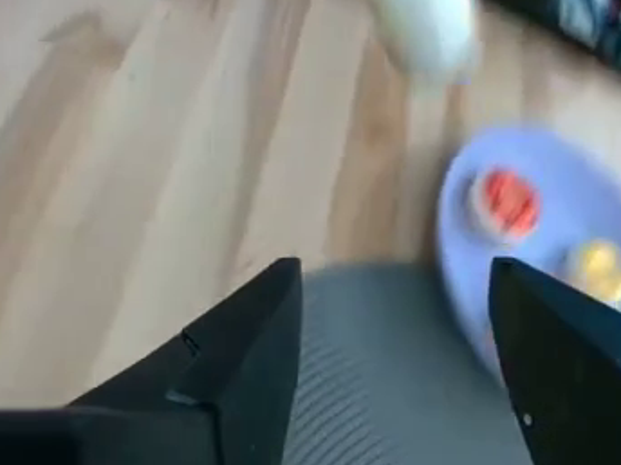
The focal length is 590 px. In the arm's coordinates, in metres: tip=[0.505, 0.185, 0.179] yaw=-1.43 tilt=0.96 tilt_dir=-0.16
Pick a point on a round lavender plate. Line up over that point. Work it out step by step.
Round lavender plate: at (585, 208)
Spot straight below the gripper: (213, 432)
Gap right in the image ≈ 0.243 m
Gap up in the image ≈ 0.166 m
Image right, in the arm's axes = (cos(yaw), sin(yaw)) = (cos(-1.43), sin(-1.43)) = (0.140, -0.990)
Image up, in the arm's axes = (-sin(yaw), cos(yaw)) = (0.990, 0.140)
Move = gap right × image right + gap up × image up = 0.243 × (0.140, -0.990) + 0.166 × (0.990, 0.140) = (0.198, -0.217) m
Target = tip + move = (0.505, 0.185) + (0.198, -0.217) = (0.703, -0.032) m
Distance to move = √(0.198² + (-0.217)²) = 0.294 m
Lined up already (within 0.02 m)? 0.294 ≥ 0.02, so no
